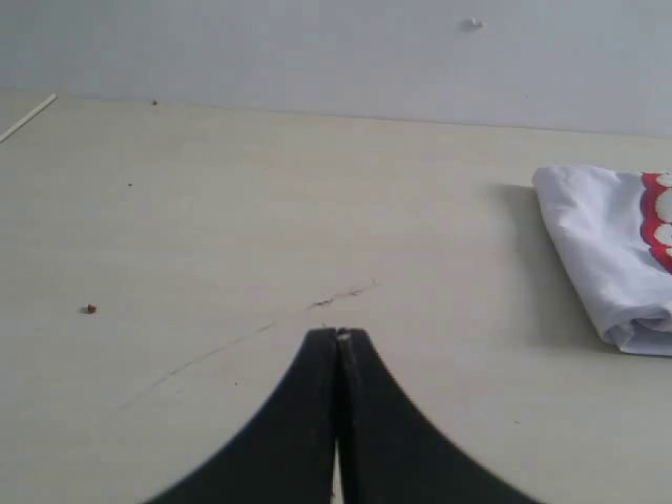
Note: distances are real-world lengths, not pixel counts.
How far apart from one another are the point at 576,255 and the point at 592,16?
1.124 ft

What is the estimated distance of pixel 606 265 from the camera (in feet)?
1.293

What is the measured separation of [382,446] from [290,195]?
1.456 ft

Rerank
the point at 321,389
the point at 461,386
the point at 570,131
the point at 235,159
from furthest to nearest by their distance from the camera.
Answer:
the point at 570,131 > the point at 235,159 > the point at 461,386 > the point at 321,389

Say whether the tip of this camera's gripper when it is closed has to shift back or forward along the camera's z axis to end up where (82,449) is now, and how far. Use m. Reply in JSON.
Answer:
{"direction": "forward", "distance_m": 0.161}

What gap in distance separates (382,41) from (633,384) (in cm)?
45.6

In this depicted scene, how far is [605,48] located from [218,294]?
1.783ft

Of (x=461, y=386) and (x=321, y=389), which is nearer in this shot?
(x=321, y=389)

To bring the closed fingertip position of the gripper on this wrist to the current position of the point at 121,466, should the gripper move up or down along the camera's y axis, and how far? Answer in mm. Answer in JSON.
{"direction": "down", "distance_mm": 93}

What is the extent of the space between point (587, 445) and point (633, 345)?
9.6cm

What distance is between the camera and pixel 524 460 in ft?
0.953

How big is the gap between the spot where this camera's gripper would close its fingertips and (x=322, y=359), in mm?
23

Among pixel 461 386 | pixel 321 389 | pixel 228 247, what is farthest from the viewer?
pixel 228 247

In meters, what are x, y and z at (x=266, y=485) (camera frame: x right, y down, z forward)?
(-0.008, 0.030, 0.061)

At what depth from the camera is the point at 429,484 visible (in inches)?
2.43

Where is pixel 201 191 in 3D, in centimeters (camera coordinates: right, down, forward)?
(-13.0, -3.6, 50.5)

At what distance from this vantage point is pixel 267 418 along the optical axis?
0.079 metres

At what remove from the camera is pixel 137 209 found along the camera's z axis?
1.552 ft

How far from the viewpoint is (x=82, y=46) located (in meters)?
0.636

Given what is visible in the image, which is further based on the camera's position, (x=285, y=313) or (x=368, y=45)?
(x=368, y=45)

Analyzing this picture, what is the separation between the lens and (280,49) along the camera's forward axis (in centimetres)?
63.3

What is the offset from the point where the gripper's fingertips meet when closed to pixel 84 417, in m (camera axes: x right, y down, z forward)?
(-0.144, 0.075, 0.177)

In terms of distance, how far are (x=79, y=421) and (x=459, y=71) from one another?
0.553 metres

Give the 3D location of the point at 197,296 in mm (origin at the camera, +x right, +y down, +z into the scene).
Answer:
(-101, 50, 383)

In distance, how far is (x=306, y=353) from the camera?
0.101 metres

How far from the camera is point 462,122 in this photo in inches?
27.02

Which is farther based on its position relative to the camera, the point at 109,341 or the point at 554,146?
the point at 554,146
